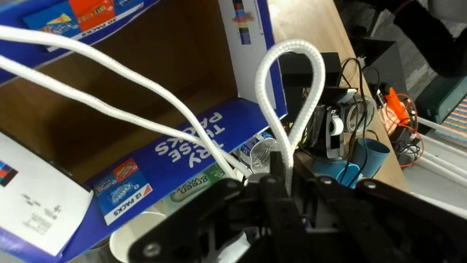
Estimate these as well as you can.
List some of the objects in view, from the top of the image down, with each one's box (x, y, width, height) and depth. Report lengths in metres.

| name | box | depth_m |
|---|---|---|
| blue cardboard box | [0, 0, 287, 263] | 0.267 |
| green storage box | [416, 76, 51, 48] | 1.776 |
| tape roll | [344, 94, 33, 41] | 0.574 |
| tape roll | [329, 114, 15, 22] | 0.555 |
| blue plastic cup | [352, 138, 38, 40] | 0.658 |
| white paper cup | [109, 207, 57, 56] | 0.391 |

